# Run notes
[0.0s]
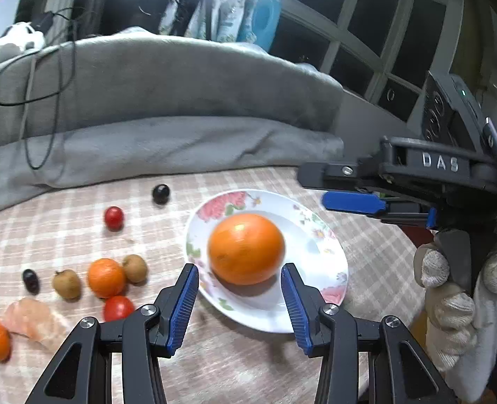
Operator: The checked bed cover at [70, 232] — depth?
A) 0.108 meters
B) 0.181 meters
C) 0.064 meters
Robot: B
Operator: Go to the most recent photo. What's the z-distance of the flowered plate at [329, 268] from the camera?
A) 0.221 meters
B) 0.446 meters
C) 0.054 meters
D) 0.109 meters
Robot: A
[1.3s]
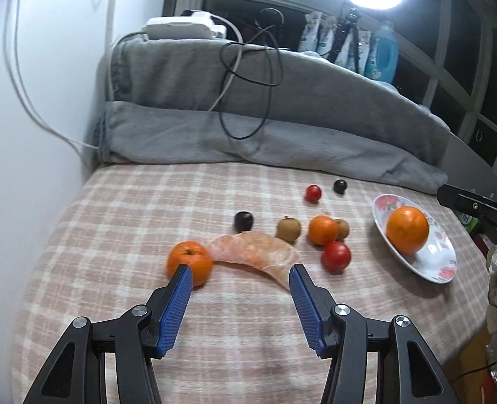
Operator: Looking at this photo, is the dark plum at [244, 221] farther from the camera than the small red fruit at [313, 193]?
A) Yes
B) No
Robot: B
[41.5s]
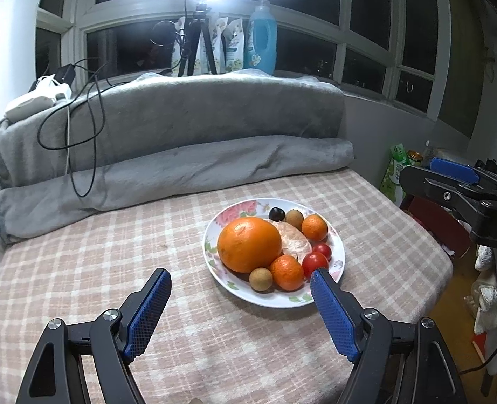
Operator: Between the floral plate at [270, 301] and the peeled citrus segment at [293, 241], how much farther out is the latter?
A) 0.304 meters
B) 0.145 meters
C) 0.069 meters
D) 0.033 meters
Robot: C
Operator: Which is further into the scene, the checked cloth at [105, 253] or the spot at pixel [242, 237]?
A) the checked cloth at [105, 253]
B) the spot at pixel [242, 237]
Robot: A
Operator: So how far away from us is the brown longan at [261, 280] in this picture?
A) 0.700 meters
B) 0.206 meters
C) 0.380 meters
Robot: B
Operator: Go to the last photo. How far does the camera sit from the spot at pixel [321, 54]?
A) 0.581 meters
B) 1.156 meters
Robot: B
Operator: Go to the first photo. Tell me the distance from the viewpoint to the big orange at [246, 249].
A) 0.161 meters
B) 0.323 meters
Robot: A
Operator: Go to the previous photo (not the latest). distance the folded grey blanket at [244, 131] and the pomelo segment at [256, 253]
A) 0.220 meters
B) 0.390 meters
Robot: A
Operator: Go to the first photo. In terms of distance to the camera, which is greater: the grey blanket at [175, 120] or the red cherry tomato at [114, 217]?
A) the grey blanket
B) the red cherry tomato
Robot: A
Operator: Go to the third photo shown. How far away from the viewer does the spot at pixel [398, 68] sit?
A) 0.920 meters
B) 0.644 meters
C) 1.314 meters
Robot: C
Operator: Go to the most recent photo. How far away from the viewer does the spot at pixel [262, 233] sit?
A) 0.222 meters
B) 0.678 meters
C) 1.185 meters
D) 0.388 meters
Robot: A
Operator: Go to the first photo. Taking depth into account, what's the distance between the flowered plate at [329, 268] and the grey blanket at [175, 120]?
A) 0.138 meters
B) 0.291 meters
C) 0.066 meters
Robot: B
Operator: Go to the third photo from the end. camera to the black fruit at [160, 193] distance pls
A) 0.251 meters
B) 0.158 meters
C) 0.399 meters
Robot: A
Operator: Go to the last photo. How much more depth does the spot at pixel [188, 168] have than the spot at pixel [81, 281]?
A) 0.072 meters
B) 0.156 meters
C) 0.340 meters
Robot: B
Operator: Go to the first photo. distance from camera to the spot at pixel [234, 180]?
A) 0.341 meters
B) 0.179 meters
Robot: A
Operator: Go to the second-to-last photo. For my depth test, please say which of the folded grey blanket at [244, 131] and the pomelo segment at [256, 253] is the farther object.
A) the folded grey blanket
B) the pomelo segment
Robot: A
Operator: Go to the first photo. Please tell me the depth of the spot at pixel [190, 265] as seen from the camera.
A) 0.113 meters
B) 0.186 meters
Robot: A
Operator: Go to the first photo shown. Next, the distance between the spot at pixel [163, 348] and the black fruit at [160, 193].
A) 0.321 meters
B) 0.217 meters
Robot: B
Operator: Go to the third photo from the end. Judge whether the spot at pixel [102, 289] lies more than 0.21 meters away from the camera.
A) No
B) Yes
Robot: A
